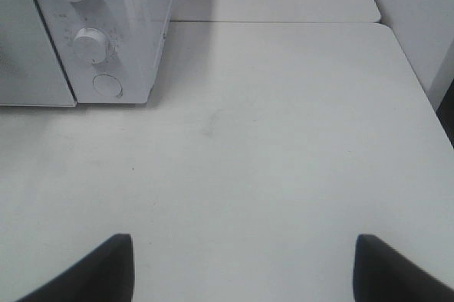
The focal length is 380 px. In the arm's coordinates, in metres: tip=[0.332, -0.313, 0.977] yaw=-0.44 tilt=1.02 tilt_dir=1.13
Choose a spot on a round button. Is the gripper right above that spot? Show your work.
Round button: pixel (90, 41)
Spot straight below the gripper: below the image
Error right in the image ≈ -0.166 m
Error up in the image ≈ 0.317 m
Image right, in the arm's axes = (cos(yaw), sin(yaw)) = (cos(-0.44), sin(-0.44)) = (0.905, -0.426)
Image up, in the arm's axes = (-sin(yaw), cos(yaw)) = (0.426, 0.905)
Move = error right * image right + error up * image up = -0.166 * (0.905, -0.426) + 0.317 * (0.426, 0.905) = (-0.015, 0.358) m
Target = tip + move = (0.332, -0.313) + (-0.015, 0.358) = (0.317, 0.045) m
Distance to move = sqrt((-0.015)^2 + 0.358^2) = 0.358 m
Lined up (within 0.02 m)? 0.358 >= 0.02, so no
